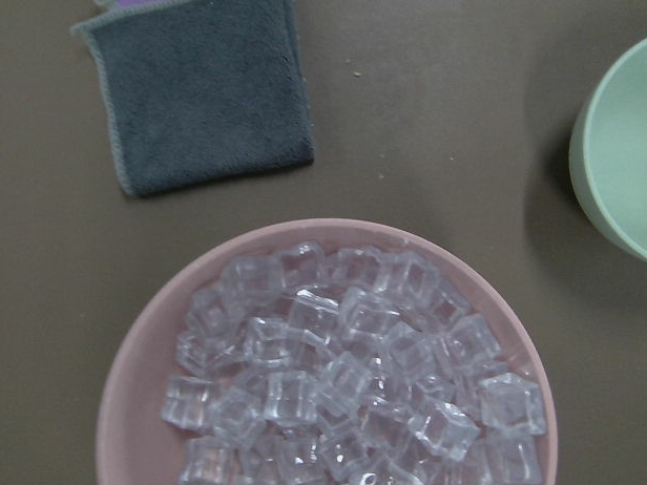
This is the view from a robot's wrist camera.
Prompt: I want the one farther from the camera, pixel (133, 168) or pixel (128, 422).
Response: Pixel (133, 168) is the more distant one.

Prompt: Let me know the depth of pixel (293, 88).
Response: 29.9 cm.

Prompt: From the camera, how far is pixel (640, 323)?
Response: Close to 30.9 cm.

Prompt: Estimate the camera's range to pixel (393, 188).
Response: Maybe 31.3 cm.

Prompt: From pixel (128, 422), how far is pixel (293, 88)?
Response: Straight line: 20.6 cm.

Prompt: For this image, determine the depth of pixel (259, 457).
Response: Maybe 25.6 cm.

Prompt: What is the distance between pixel (640, 323) and pixel (393, 188), measured point to point?
Response: It comes to 18.0 cm.

